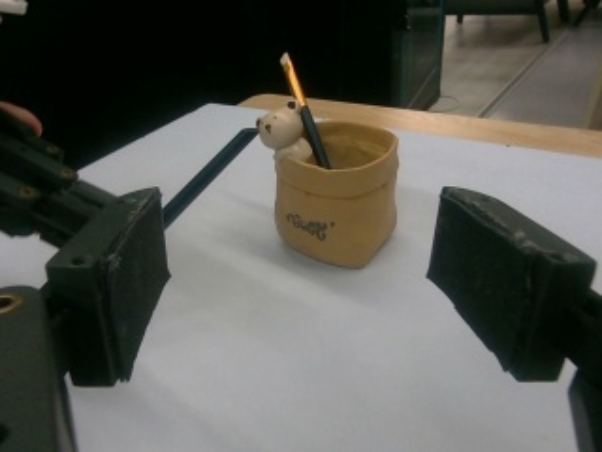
What's the z-distance of the spot at pixel (501, 76) from the camera?
Around 96.4 in
depth from camera for the spot at pixel (546, 87)
Around 87.6 in
Which has more distance from the camera: the spot at pixel (552, 117) or the spot at pixel (234, 127)?
The spot at pixel (552, 117)
Tell me the distance from the viewpoint to the spot at pixel (559, 339).
Around 3.1 in
